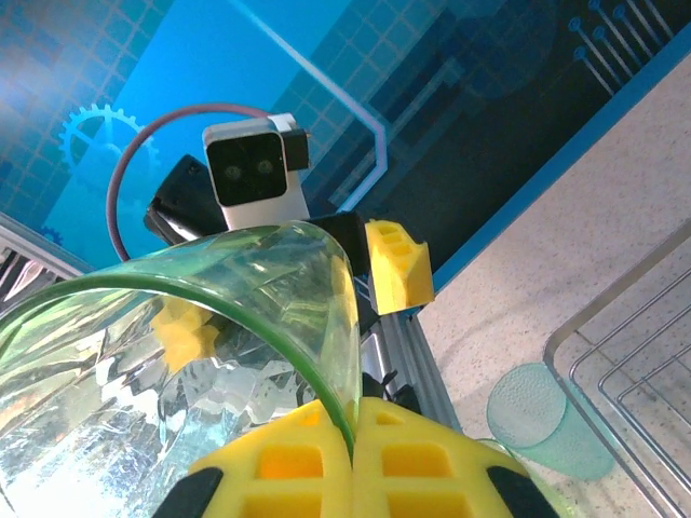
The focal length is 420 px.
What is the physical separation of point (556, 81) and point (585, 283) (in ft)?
1.193

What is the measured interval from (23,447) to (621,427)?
0.440m

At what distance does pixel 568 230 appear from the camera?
57.8 cm

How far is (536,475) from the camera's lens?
0.408m

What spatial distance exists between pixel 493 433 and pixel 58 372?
344 mm

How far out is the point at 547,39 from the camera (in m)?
0.645

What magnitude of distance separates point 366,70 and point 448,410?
20.08 inches

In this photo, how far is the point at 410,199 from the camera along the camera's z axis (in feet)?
2.441

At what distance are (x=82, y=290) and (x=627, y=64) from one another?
0.837 meters

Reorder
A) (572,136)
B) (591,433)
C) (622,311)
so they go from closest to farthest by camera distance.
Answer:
(591,433)
(622,311)
(572,136)

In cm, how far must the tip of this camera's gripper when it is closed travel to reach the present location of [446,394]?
52.4

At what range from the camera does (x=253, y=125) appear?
23.0 cm

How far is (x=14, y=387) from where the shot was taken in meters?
0.104

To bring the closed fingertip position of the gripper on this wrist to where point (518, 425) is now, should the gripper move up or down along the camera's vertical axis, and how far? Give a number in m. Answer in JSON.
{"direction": "down", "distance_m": 0.100}

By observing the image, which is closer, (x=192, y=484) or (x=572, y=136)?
(x=192, y=484)

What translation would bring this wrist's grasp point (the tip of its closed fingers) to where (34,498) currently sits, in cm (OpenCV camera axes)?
(-8.2, 2.6, 1.5)

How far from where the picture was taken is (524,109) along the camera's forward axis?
0.689 metres

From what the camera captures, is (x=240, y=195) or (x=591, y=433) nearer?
(x=240, y=195)

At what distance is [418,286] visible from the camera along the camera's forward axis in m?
0.209

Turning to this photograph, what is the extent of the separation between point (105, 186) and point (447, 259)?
2.014ft

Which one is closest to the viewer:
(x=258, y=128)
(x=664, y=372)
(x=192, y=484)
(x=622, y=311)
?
(x=192, y=484)

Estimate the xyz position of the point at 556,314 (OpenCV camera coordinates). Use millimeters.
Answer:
(254, 62, 509)

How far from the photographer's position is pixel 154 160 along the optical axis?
685 millimetres

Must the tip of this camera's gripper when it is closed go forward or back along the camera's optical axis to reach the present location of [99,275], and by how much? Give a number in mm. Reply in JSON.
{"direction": "back", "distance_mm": 19}

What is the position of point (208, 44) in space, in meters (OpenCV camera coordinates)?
(-0.203, -0.321, 0.616)

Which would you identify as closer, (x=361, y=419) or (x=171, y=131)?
(x=361, y=419)

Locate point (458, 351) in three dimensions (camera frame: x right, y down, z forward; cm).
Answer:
(16.1, 12.7, 61.2)
